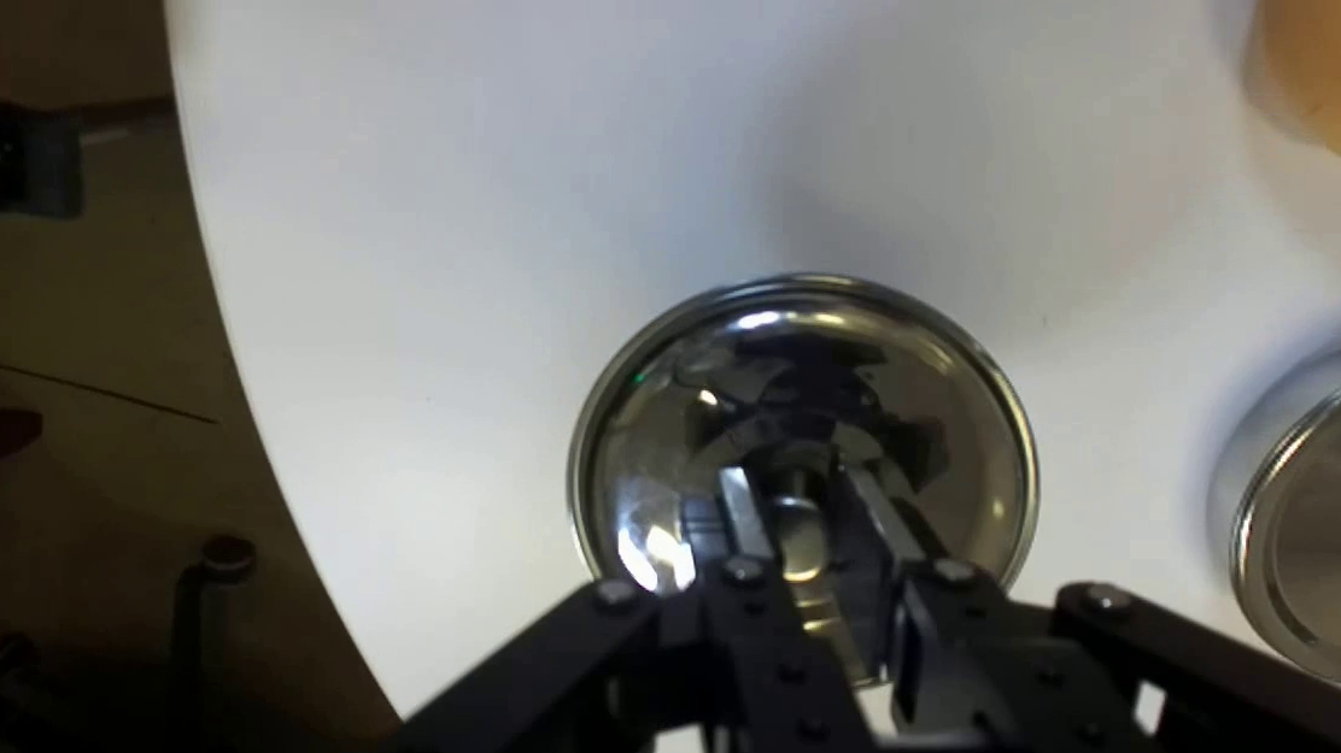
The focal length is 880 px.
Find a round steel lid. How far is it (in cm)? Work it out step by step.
Position in the image: (797, 363)
Edges: (574, 437), (1027, 428)
Size in the image = sqrt((1027 - 574)^2 + (437 - 428)^2) = 453 px
Real size ≈ 9.4 cm
Depth = focal length * real size / size in the image = 880 * 9.4 / 453 = 18.3 cm
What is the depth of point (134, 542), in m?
1.304
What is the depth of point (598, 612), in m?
0.118
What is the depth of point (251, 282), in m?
0.250
